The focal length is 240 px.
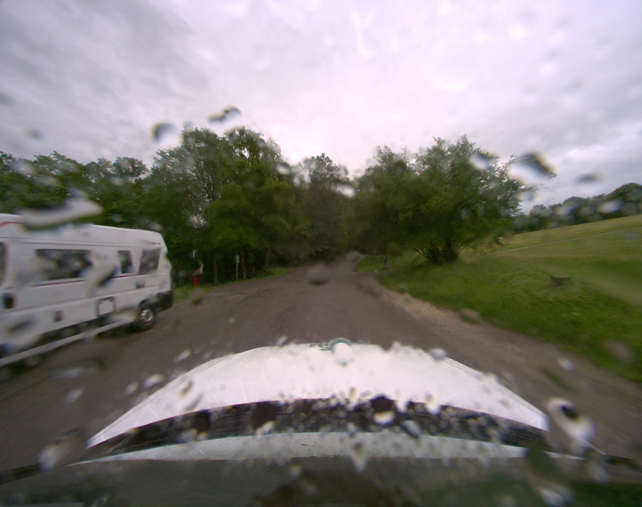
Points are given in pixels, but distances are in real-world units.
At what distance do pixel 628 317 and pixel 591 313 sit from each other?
1.45ft

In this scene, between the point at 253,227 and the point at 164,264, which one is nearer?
the point at 164,264

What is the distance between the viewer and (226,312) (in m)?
6.79

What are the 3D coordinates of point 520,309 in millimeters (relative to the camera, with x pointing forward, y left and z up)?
(5857, -4763, -1376)

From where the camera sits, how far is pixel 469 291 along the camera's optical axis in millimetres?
7701

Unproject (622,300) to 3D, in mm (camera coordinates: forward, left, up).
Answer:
(4467, -5513, -883)

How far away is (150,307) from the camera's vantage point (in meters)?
5.85

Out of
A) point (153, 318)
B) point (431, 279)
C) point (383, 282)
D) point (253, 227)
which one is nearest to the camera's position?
point (153, 318)

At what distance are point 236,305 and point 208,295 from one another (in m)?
4.30

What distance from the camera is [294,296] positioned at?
8.90 meters

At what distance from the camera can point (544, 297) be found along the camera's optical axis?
5.24 m

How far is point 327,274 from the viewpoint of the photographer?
1814 cm

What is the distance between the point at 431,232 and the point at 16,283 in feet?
37.0

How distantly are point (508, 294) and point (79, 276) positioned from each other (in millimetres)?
9279

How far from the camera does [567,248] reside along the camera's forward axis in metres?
12.3

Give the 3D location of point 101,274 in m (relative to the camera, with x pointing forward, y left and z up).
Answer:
(4.71, 4.39, -0.44)

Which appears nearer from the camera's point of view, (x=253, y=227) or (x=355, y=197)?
(x=355, y=197)

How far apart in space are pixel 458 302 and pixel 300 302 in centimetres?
497

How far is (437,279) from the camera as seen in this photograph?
1034 centimetres

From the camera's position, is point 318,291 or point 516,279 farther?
point 318,291

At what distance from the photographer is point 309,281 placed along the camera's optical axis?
14610 millimetres

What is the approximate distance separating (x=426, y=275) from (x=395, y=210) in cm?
355

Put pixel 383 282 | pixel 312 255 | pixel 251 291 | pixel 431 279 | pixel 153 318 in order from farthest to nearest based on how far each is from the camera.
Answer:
pixel 312 255
pixel 383 282
pixel 251 291
pixel 431 279
pixel 153 318
